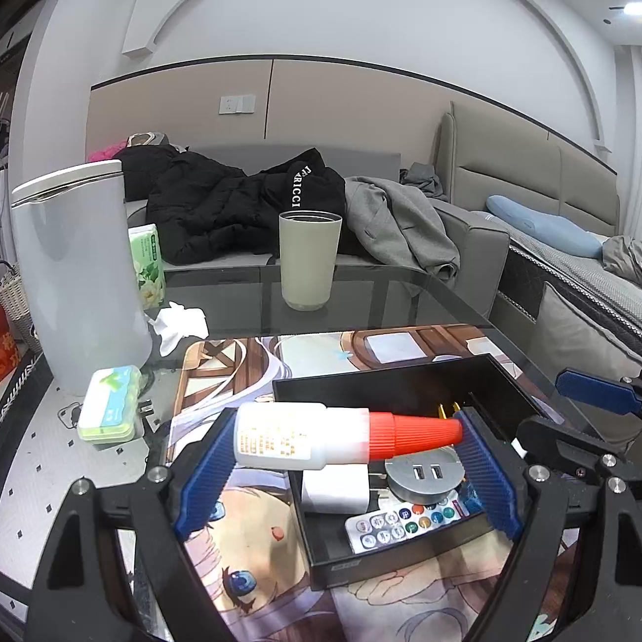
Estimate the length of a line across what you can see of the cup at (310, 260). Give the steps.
True size ≈ 7.3 cm
Edge pixels: (280, 260), (335, 260)
Size in the image = 335 - 280 = 55 px
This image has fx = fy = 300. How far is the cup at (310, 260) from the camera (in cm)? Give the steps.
Depth = focal length * true size / size in the image = 300 * 7.3 / 55 = 39.8 cm
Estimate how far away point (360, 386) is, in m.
0.206
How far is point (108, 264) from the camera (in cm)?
21.8
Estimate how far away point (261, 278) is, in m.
0.510
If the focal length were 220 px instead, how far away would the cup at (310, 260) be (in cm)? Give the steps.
Depth = focal length * true size / size in the image = 220 * 7.3 / 55 = 29.2 cm
